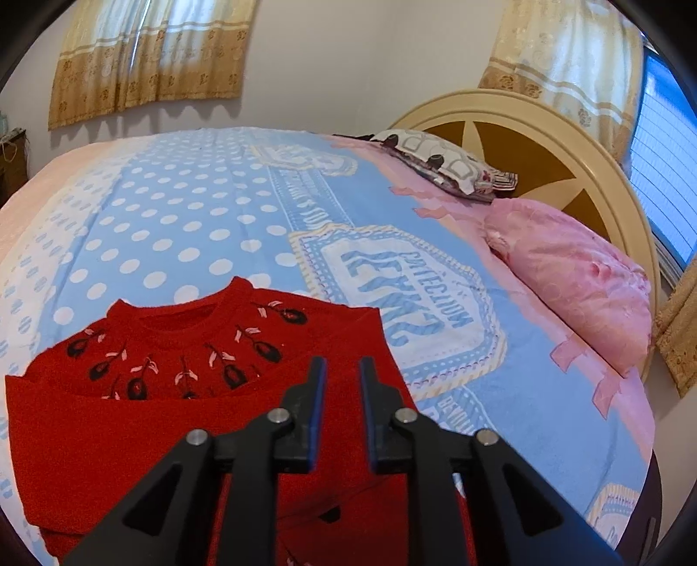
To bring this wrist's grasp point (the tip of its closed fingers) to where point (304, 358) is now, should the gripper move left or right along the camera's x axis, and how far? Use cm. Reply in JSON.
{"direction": "left", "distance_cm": 2.9}

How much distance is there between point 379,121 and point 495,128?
833 mm

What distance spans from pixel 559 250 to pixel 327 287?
0.467 metres

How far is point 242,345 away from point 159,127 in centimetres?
167.3

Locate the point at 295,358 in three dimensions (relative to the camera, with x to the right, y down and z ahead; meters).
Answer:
(-0.037, 0.049, 0.208)

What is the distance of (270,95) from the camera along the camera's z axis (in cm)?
123.1

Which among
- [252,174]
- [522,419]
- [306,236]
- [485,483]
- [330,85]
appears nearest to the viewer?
[485,483]

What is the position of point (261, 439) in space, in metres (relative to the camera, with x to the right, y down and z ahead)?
(-0.022, 0.039, 0.063)

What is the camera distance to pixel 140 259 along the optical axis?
0.815ft

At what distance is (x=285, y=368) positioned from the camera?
0.196m

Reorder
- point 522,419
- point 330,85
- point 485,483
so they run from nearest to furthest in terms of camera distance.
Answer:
point 485,483
point 522,419
point 330,85

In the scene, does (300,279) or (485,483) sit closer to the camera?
(485,483)

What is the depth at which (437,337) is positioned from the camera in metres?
0.279

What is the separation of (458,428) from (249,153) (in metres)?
0.689

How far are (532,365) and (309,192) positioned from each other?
1.493 ft

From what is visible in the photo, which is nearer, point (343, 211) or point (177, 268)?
point (177, 268)

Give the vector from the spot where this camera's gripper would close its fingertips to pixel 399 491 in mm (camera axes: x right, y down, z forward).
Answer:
(40, 97, 13)

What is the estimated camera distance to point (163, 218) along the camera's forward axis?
31.1 cm

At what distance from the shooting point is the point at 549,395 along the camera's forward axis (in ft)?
0.803

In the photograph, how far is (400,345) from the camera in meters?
0.257

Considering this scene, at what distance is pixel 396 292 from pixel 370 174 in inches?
17.71

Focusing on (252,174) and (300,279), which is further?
(252,174)

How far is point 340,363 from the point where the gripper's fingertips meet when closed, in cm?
8.0

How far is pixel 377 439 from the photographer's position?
2.63 inches

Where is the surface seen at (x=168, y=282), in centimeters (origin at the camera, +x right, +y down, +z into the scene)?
(-18.2, -1.6, 23.9)

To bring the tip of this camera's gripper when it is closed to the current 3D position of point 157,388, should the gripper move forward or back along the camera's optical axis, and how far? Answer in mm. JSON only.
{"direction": "forward", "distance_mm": 26}

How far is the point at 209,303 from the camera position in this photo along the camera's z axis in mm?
227
